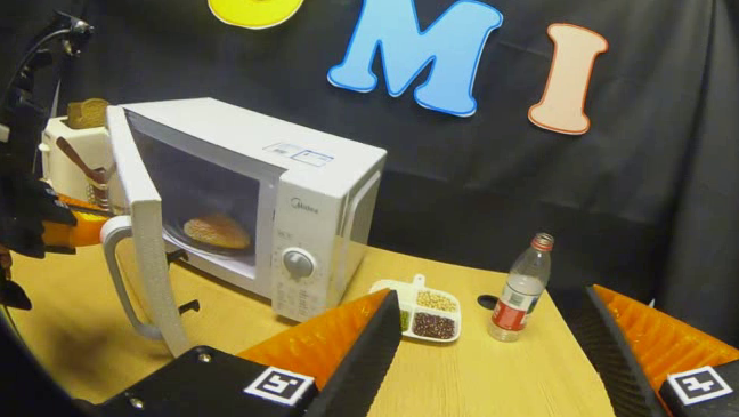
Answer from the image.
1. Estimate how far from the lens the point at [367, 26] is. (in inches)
29.3 in.
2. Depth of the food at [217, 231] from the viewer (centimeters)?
54.3 cm.
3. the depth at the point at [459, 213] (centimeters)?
84.6 cm.
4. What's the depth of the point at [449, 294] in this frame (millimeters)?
653 mm.
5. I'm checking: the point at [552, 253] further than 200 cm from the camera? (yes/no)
No.
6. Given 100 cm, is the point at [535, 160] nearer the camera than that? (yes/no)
Yes.
